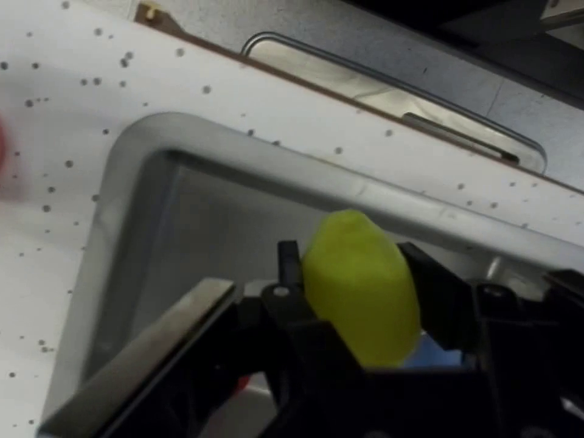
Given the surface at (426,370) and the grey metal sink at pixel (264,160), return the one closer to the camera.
surface at (426,370)
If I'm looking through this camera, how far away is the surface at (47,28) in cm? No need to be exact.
17
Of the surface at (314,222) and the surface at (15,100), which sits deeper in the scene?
surface at (314,222)
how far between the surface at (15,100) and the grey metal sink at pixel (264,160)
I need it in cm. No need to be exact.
10
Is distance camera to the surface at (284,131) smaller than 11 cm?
no
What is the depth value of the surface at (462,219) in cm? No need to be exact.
21
